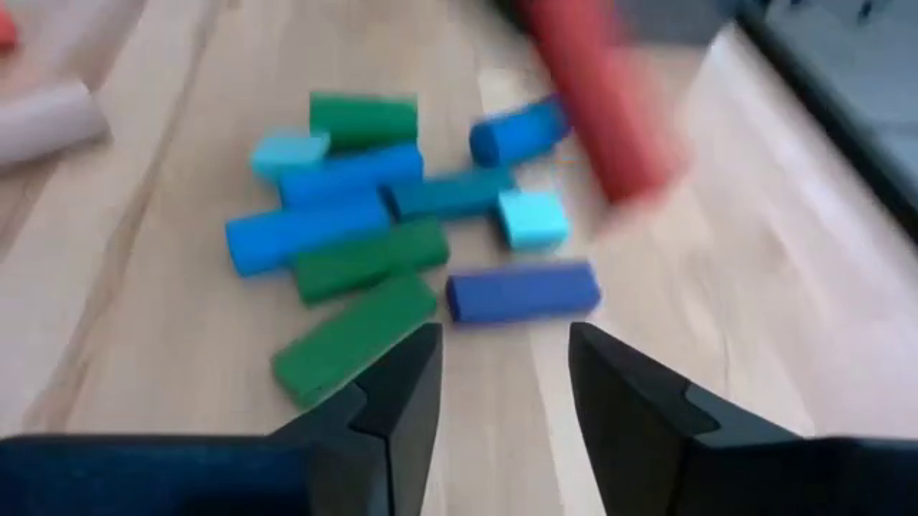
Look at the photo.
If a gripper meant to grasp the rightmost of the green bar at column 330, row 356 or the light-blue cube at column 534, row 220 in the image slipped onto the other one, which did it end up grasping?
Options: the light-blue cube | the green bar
the green bar
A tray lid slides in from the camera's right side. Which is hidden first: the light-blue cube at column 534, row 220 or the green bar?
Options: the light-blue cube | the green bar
the light-blue cube
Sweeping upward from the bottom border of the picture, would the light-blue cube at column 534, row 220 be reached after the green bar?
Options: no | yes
yes
